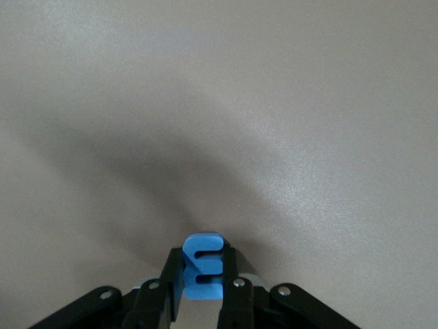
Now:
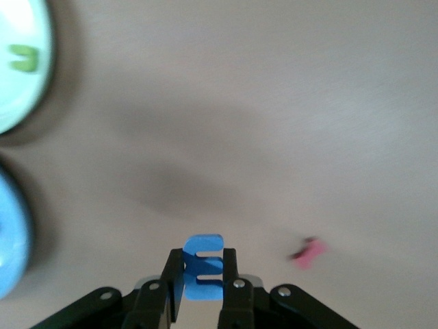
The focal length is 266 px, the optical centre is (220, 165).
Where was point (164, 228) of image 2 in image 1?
out of view
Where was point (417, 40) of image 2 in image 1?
out of view
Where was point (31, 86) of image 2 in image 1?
out of view
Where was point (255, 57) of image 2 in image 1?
out of view
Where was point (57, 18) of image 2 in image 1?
out of view
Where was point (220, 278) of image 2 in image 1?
moved
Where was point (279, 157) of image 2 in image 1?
out of view
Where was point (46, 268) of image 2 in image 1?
out of view
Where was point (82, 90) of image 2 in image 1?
out of view
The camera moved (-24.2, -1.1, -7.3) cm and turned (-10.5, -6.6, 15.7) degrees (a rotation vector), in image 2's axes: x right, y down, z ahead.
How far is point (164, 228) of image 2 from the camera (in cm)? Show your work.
Match in image 1: out of view, so can't triangulate
Depth ~ 28.1 cm
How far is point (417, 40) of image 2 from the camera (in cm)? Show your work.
Match in image 1: out of view, so can't triangulate
Depth ~ 22.1 cm
